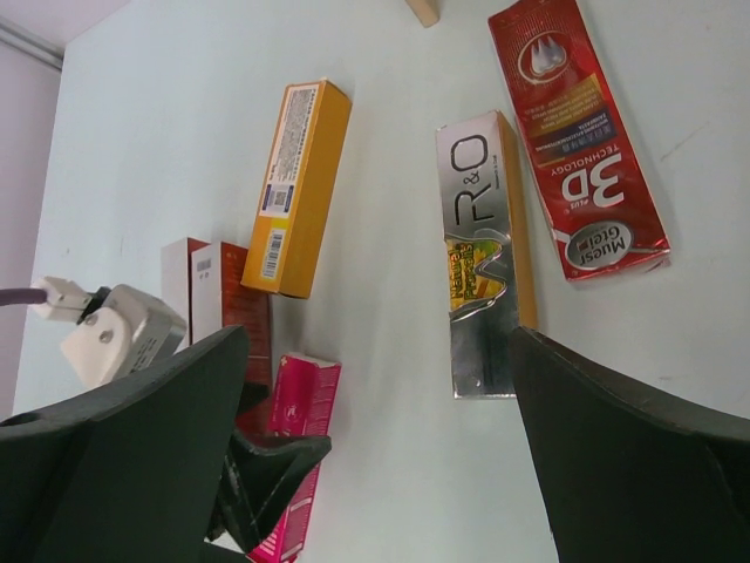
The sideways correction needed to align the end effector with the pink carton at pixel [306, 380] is 57 millimeters to the left.
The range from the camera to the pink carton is 360 millimeters.
